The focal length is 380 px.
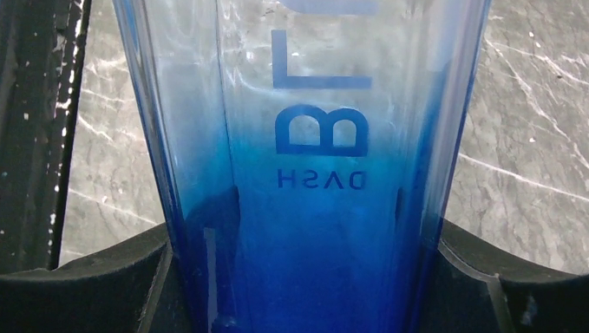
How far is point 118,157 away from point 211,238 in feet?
0.75

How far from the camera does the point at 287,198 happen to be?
0.08m

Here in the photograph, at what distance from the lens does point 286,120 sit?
0.07m

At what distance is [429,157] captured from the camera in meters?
0.07

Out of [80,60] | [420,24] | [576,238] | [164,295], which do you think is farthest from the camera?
[80,60]

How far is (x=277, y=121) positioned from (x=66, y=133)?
0.27 m

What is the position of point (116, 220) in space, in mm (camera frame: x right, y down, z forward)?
(-122, 37, 273)

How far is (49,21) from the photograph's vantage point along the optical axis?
0.30 meters

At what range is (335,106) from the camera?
6.8 centimetres

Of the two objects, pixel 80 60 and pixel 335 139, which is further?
pixel 80 60

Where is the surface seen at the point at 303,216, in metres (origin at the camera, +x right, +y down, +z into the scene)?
(0.002, 0.010, 0.077)

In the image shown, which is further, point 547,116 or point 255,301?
point 547,116

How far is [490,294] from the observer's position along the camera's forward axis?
0.169 feet

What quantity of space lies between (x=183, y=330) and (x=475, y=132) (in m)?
0.26

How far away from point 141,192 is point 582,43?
0.38 meters

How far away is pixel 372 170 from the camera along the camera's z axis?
7.2 cm

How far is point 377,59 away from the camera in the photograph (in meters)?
0.07

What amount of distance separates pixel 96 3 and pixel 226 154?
0.30 metres

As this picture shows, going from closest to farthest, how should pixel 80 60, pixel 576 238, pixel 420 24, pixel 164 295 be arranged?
pixel 420 24 → pixel 164 295 → pixel 576 238 → pixel 80 60

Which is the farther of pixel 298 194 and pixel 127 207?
pixel 127 207

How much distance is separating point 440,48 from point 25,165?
30.4cm

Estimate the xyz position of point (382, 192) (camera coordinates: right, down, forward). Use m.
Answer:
(0.018, 0.005, 0.074)

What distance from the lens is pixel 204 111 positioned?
6.9cm
